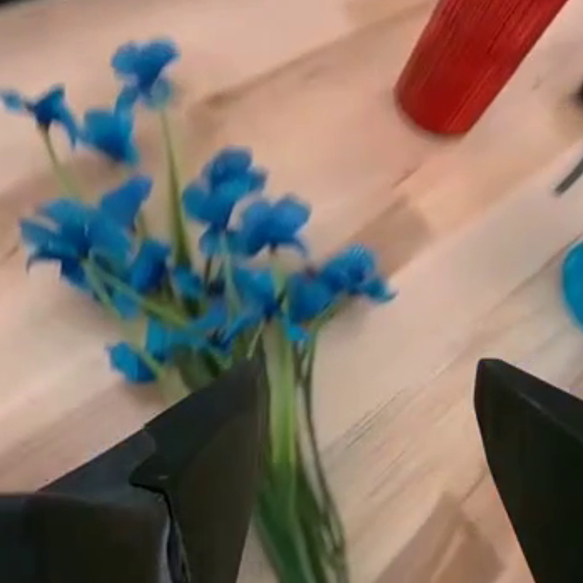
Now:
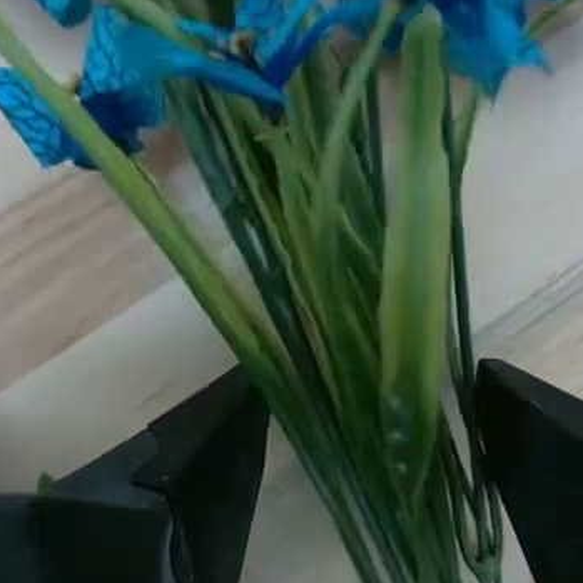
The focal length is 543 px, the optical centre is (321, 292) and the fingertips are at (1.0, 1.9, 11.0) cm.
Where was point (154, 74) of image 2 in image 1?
[175, 343]
